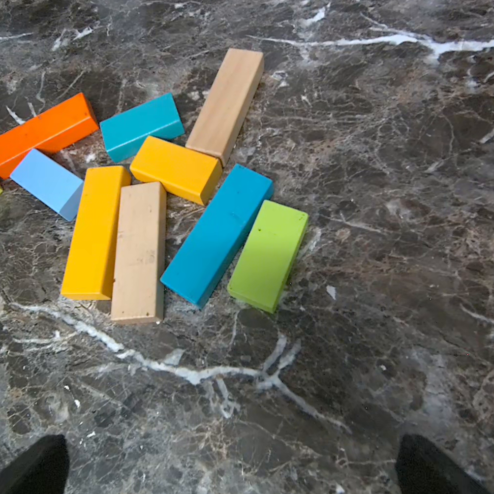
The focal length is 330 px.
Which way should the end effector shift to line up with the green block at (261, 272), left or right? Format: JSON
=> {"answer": "right"}
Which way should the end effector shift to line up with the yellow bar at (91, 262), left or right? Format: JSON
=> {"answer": "left"}
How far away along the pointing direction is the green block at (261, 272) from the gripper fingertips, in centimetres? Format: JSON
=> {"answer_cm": 11.1}
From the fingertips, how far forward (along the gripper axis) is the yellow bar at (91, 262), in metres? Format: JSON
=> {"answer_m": 0.133}
